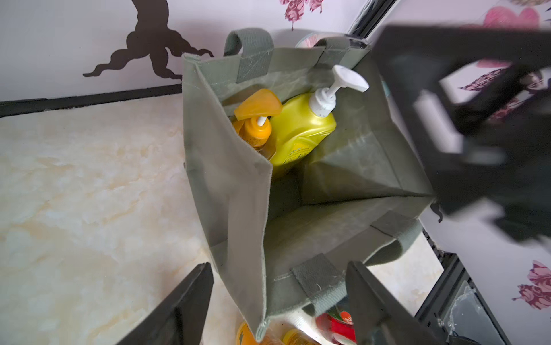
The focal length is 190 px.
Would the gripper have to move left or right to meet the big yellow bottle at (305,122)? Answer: Right.
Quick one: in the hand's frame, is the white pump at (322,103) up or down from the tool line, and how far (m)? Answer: 0.039 m up.
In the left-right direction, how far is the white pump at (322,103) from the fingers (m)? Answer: 0.062 m to the right.
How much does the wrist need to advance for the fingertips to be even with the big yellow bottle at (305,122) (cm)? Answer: 22.0 cm.
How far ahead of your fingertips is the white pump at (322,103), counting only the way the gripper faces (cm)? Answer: 21.4 cm.
